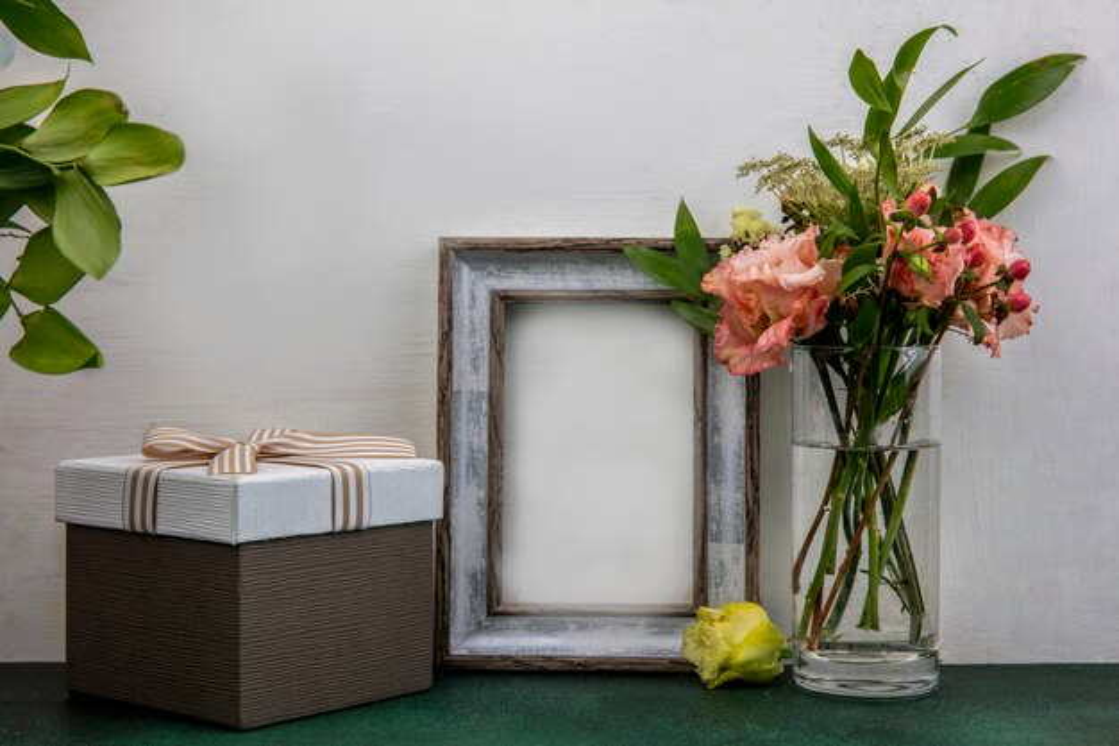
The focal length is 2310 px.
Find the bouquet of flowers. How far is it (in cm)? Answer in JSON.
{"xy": [869, 299], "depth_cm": 104.3}
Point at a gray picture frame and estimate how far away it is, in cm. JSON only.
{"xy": [483, 464], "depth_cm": 112.6}
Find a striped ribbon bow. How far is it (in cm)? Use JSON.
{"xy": [247, 464], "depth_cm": 101.7}
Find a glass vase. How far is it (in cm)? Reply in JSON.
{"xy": [867, 521], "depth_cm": 107.6}
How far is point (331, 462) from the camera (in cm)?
104.6
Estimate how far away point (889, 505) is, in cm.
108.2
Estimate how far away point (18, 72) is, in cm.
116.7
